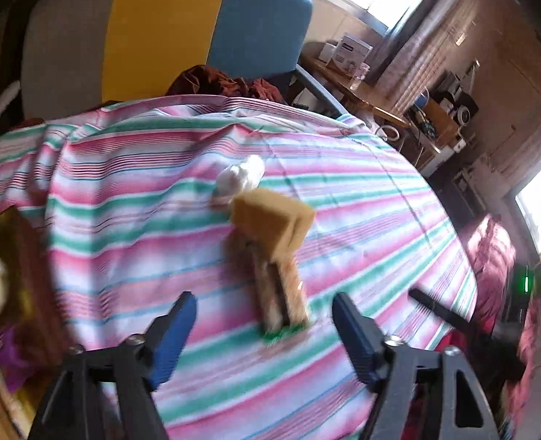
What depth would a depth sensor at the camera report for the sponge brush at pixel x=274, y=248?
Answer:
roughly 23.0 cm
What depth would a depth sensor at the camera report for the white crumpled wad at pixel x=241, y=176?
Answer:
roughly 27.2 cm
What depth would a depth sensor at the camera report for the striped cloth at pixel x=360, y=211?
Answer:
roughly 38.6 cm
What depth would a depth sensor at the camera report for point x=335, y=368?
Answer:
roughly 20.9 cm
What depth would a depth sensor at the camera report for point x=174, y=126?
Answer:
roughly 29.0 cm
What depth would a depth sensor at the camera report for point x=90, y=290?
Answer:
roughly 16.2 cm
